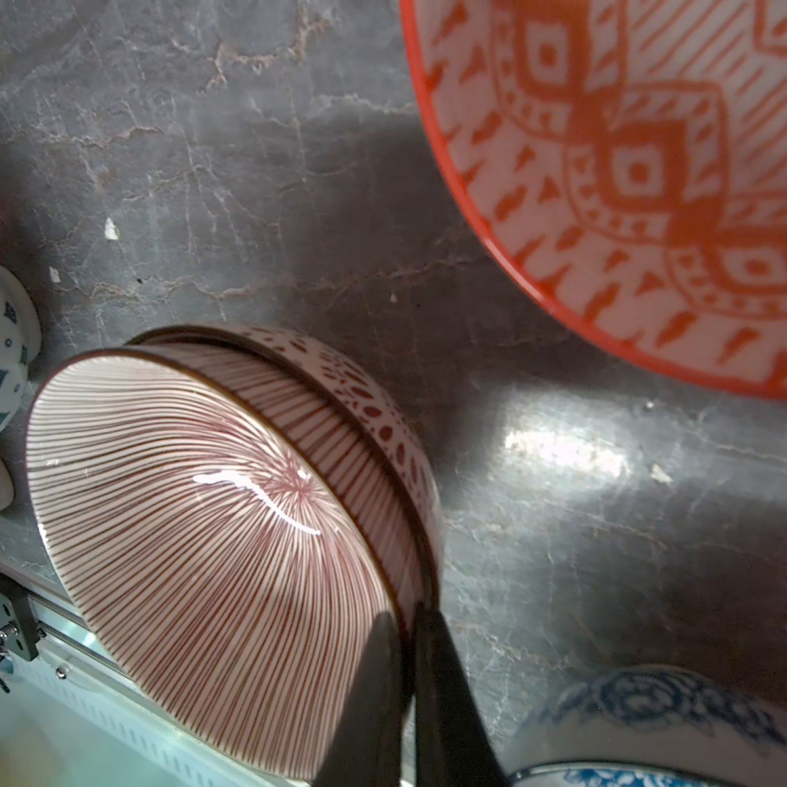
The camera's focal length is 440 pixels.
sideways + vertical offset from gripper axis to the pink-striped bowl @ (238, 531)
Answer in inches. 2.3 inches left; 0.9 inches down
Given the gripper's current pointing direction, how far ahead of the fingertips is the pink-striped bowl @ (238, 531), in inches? 2.1 inches
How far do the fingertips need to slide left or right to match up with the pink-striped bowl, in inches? 2.3 inches left
